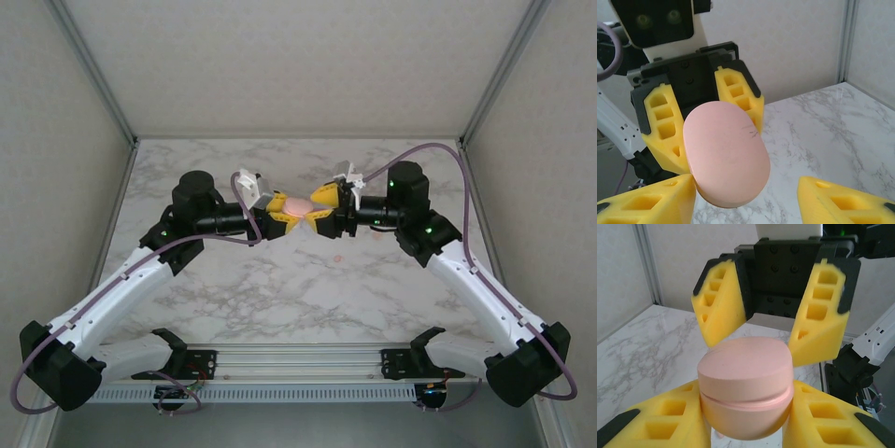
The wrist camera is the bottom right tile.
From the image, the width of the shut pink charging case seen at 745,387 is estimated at 3.4 centimeters.
